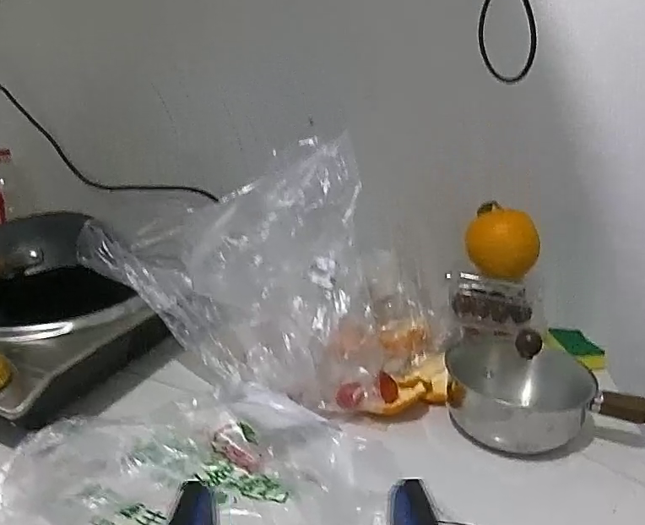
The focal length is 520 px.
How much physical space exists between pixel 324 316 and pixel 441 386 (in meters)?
0.16

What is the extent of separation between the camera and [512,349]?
53.5 centimetres

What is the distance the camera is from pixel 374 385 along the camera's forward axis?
52.7 cm

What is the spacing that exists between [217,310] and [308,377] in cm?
12.0

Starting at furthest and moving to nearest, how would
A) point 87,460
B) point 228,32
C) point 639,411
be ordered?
point 228,32 → point 639,411 → point 87,460

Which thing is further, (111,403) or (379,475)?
(111,403)

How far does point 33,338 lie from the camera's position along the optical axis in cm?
50.5

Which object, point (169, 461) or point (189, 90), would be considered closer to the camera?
point (169, 461)

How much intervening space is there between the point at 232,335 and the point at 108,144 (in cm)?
50.6

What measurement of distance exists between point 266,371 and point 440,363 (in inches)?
8.65

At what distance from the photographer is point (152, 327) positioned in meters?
0.62

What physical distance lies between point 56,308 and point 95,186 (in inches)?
15.40

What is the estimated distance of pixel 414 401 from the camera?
1.850ft

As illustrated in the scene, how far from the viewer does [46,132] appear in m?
0.87

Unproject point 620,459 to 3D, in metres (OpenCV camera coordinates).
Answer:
(0.318, 0.192, 0.456)

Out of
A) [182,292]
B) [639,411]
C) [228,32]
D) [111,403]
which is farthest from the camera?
[228,32]

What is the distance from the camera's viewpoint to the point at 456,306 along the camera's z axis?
67.5 centimetres

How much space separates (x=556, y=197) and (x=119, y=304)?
0.61 m

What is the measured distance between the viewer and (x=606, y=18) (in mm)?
624

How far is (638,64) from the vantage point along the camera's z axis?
0.63 meters

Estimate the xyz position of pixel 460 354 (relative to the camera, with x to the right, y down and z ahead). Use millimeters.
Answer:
(150, 96, 544)

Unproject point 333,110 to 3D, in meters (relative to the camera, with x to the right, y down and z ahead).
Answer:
(0.018, -0.228, 0.756)

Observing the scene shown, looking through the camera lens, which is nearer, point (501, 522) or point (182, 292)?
point (501, 522)
